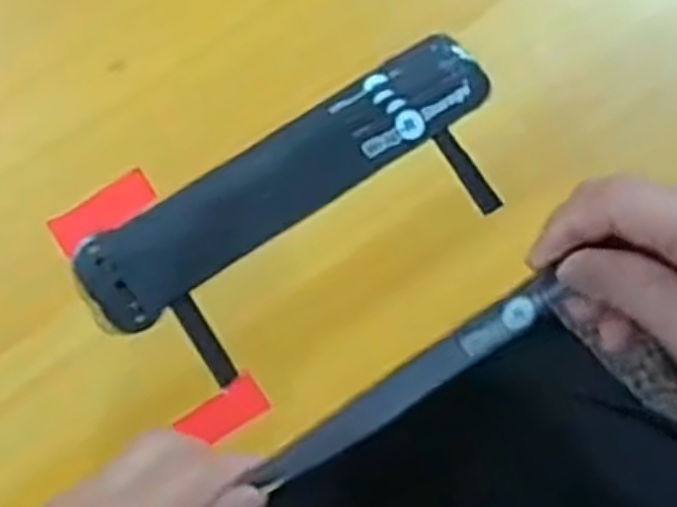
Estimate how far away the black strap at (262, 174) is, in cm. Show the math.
Edges: (90, 302), (480, 67)
Real span ≈ 20.4 cm
Span in pixels = √((480 - 90)² + (302 - 67)²) = 455 px
Focal length ≈ 990 px
Depth = focal length · real span / span in pixels = 990 · 20.4 / 455 = 44.4 cm
